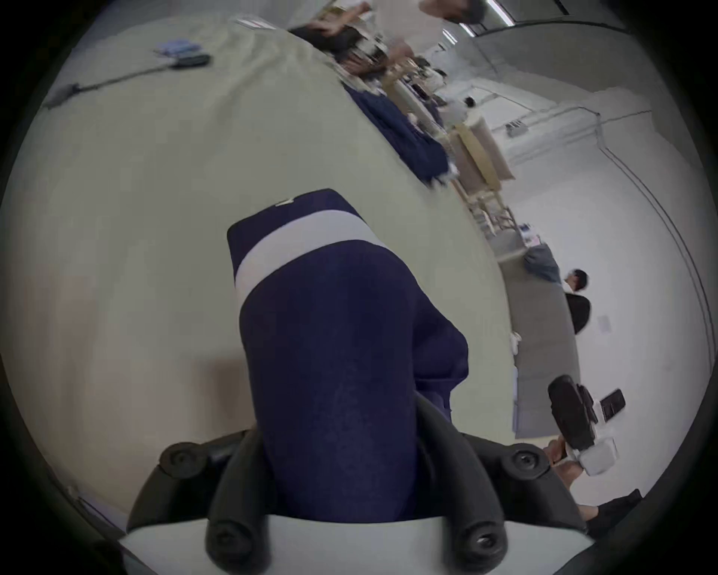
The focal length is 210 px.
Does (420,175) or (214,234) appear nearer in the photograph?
(214,234)

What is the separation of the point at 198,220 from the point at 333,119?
0.304 metres

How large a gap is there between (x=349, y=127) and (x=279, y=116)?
0.161 m

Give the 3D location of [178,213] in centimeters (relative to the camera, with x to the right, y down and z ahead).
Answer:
(-13.0, -5.4, 11.1)

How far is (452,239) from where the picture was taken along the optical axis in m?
0.510

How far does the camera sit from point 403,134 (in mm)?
433

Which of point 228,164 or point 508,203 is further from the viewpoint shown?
point 508,203

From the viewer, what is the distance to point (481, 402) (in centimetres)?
41.1

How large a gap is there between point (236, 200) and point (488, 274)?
3.015 ft

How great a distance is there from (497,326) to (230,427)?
0.823 meters

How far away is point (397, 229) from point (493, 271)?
84.0cm

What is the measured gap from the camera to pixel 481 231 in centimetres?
104.3

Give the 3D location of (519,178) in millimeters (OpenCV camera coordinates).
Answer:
(2792, -1919, 2683)

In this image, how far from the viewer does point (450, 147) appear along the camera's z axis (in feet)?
3.617

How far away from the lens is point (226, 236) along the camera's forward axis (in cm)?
13.5

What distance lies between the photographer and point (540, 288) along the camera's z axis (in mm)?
973

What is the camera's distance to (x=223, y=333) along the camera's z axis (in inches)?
4.69

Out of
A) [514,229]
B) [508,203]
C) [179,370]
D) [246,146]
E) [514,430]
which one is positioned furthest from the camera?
[508,203]

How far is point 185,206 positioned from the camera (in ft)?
0.380

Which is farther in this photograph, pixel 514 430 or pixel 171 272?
pixel 514 430

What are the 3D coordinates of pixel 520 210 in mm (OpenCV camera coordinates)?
(2566, -1240, 2619)

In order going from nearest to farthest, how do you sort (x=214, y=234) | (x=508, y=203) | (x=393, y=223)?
(x=214, y=234)
(x=393, y=223)
(x=508, y=203)

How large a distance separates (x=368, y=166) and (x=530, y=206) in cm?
362.6
